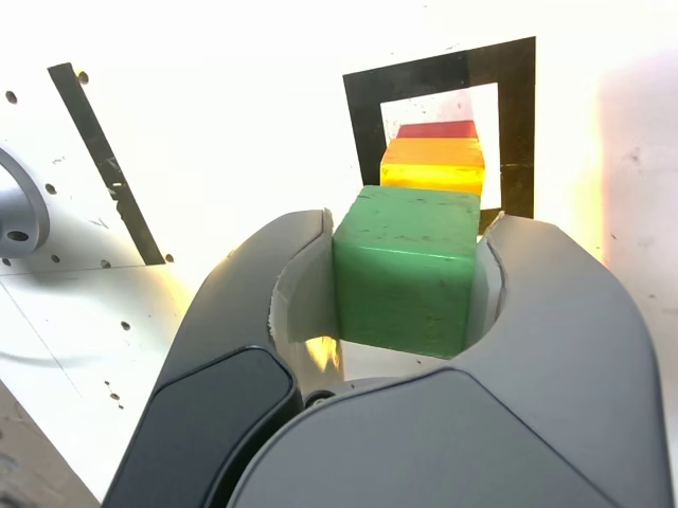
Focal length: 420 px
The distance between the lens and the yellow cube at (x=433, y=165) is 6.3 in.
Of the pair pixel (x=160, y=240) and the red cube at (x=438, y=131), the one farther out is pixel (x=160, y=240).
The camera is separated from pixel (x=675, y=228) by 9.0 in.
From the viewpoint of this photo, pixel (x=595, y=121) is 8.3 in away.
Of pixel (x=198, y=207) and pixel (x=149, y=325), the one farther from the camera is pixel (x=149, y=325).
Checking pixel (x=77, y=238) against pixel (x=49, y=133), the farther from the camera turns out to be pixel (x=77, y=238).
